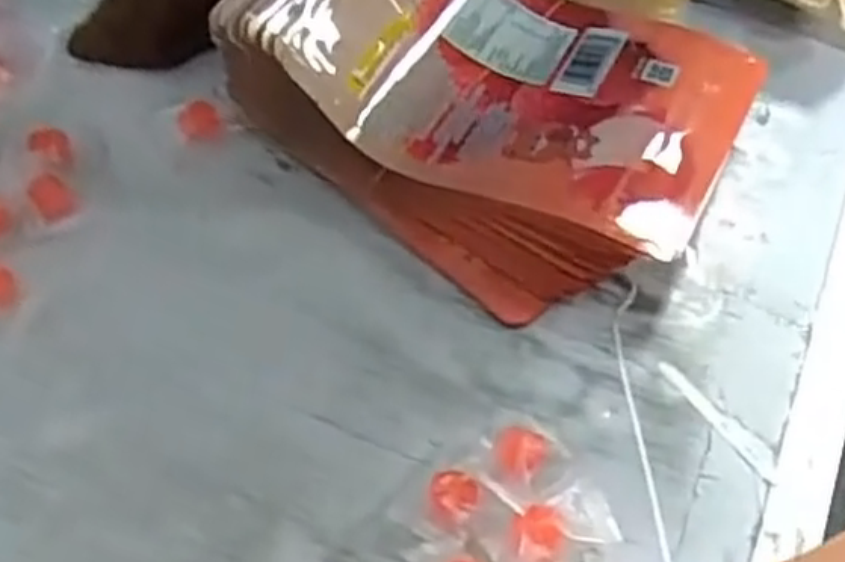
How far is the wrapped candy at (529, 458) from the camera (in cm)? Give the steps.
Opposite edges: (489, 453), (561, 453)
Physical span ≈ 3.0 cm
Span in pixels = 561 - 489 = 72 px
Focal length ≈ 1020 px
Distance = focal length × physical span / span in pixels = 1020 × 3.0 / 72 = 42.5 cm
